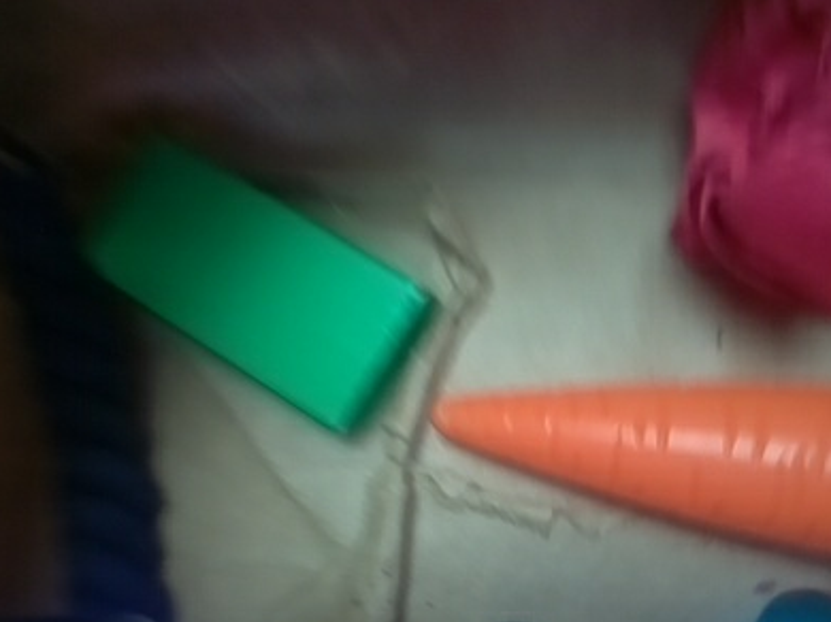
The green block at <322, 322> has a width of 2.8 centimetres.
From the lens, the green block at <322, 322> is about 12.1 centimetres away.
